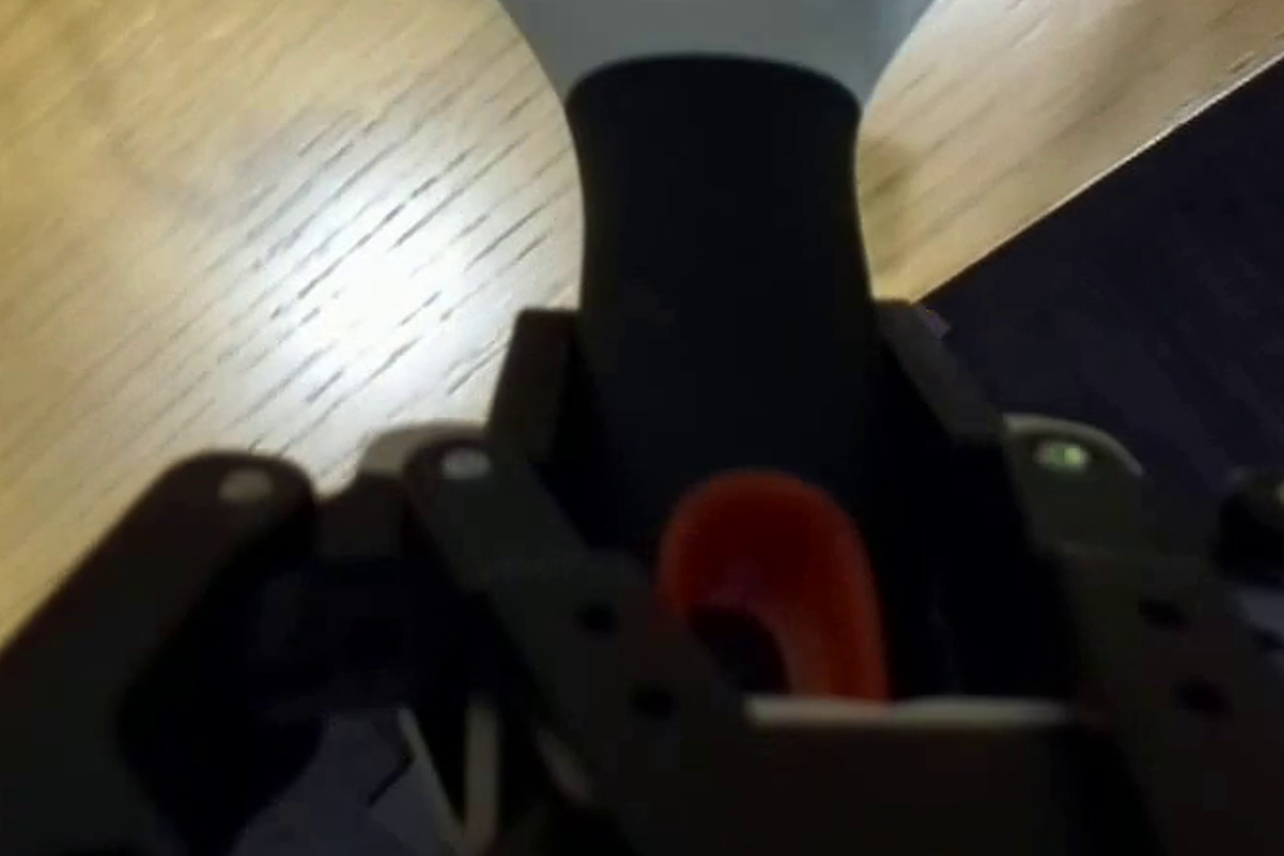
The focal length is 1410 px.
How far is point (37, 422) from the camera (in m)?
0.372
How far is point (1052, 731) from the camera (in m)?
0.091
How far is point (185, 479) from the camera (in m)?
0.122
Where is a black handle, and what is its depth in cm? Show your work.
Position in the image: (728, 316)
Edges: (579, 311), (871, 289)
Size in pixels = sqrt((871 - 579)^2 + (311 - 289)^2) = 293 px
Actual size ≈ 3.2 cm
Distance = focal length * actual size / size in pixels = 1410 * 3.2 / 293 = 15.4 cm
